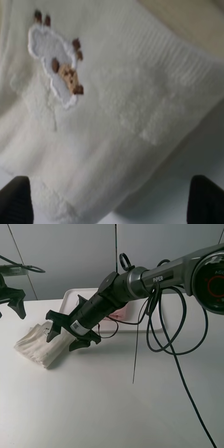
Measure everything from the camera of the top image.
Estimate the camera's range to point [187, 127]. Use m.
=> 0.13 m
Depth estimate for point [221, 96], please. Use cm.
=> 12 cm
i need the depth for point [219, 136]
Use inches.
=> 5 in
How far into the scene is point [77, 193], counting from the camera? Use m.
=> 0.15 m
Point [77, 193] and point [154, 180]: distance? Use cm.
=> 4 cm
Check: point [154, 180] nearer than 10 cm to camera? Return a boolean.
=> false
